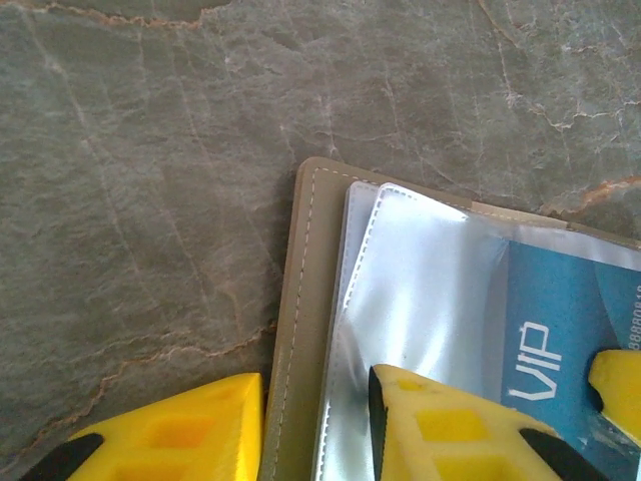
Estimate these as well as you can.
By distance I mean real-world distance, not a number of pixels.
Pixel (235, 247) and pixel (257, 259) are 6 millimeters apart.
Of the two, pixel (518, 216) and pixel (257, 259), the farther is pixel (518, 216).
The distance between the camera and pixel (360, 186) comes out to 103 millimeters.
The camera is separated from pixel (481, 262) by 115 millimeters.
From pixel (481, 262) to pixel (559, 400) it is 47 millimeters.
